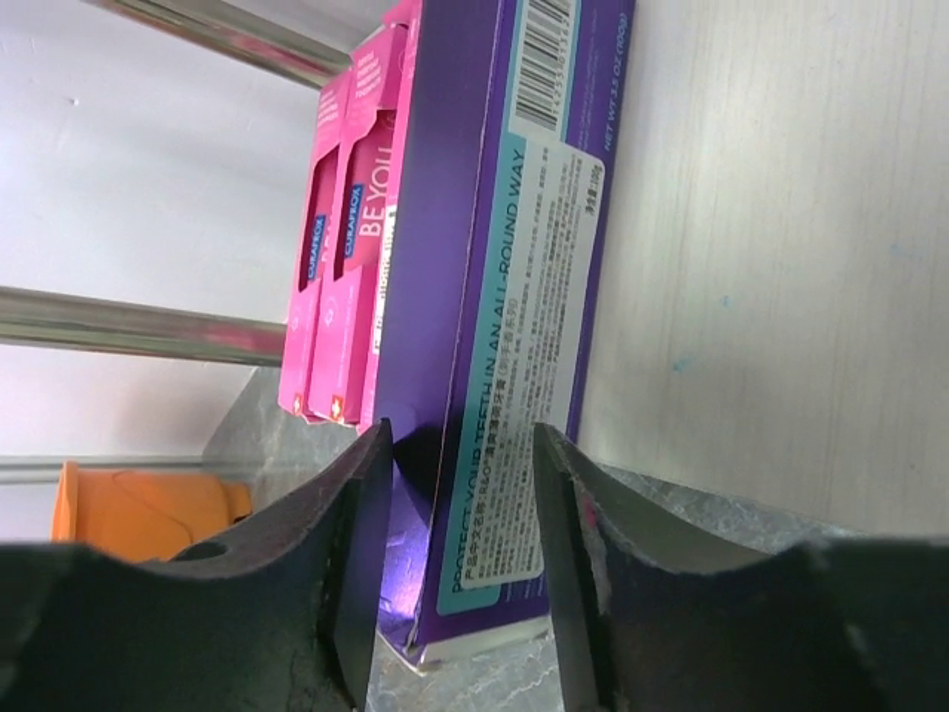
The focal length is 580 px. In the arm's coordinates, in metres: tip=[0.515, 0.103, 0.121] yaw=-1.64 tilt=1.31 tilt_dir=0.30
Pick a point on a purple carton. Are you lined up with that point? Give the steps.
Purple carton: at (519, 77)
Spot straight below the gripper: (464, 438)
Error right in the picture ≈ 0.029 m
Error up in the picture ≈ 0.090 m
Picture right, in the arm's axes = (cos(yaw), sin(yaw)) = (cos(-1.64), sin(-1.64)) = (-0.069, -0.998)
Picture up, in the arm's axes = (-sin(yaw), cos(yaw)) = (0.998, -0.069)
Move = error right * picture right + error up * picture up = 0.029 * (-0.069, -0.998) + 0.090 * (0.998, -0.069) = (0.088, -0.035) m
Goal = tip + move = (0.515, 0.103) + (0.088, -0.035) = (0.603, 0.068) m
Length of the move = sqrt(0.088^2 + (-0.035)^2) = 0.095 m
Lined up (within 0.02 m)? 0.095 >= 0.02, so no
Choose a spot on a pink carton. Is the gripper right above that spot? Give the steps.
Pink carton: at (321, 221)
Spot straight below the gripper: (464, 438)
Error right in the picture ≈ -0.119 m
Error up in the picture ≈ 0.114 m
Picture right, in the arm's axes = (cos(yaw), sin(yaw)) = (cos(-1.64), sin(-1.64)) = (-0.069, -0.998)
Picture up, in the arm's axes = (-sin(yaw), cos(yaw)) = (0.998, -0.069)
Move = error right * picture right + error up * picture up = -0.119 * (-0.069, -0.998) + 0.114 * (0.998, -0.069) = (0.122, 0.111) m
Goal = tip + move = (0.515, 0.103) + (0.122, 0.111) = (0.637, 0.214) m
Length of the move = sqrt(0.122^2 + 0.111^2) = 0.165 m
Lined up (within 0.02 m)? 0.165 >= 0.02, so no
